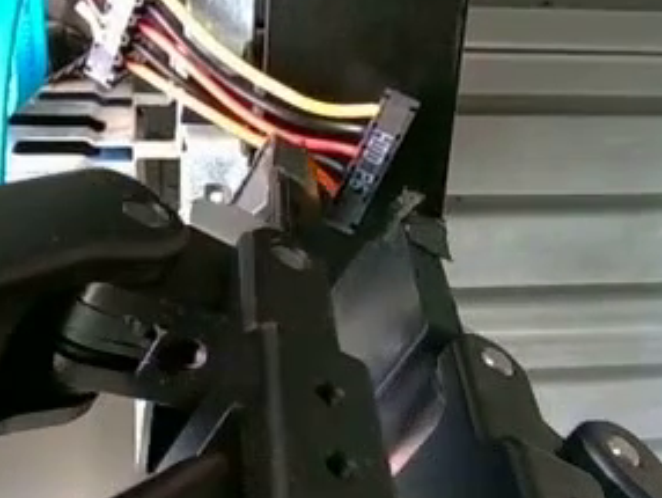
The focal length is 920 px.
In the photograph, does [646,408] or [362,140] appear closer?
[362,140]

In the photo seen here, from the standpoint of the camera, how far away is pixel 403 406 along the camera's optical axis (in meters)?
0.129

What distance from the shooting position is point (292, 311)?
4.27 inches

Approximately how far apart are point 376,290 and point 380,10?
5.0 cm

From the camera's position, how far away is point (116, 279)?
0.355 feet

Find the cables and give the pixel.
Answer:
[227, 91]

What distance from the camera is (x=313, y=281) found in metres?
0.118

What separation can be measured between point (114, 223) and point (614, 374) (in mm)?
357

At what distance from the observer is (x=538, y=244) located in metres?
0.392

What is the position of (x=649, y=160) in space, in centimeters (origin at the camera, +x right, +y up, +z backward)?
(13.0, 3.6, -38.8)

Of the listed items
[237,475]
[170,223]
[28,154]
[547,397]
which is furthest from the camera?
[547,397]

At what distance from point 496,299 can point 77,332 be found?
0.308 meters

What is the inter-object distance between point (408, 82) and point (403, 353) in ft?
0.191

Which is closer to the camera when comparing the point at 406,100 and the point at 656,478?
the point at 656,478

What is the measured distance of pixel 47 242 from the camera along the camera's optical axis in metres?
0.098

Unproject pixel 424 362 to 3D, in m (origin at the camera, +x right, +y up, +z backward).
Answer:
(0.013, -0.016, -0.129)

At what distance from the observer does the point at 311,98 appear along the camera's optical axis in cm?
16.5

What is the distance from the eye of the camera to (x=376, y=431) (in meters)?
0.091
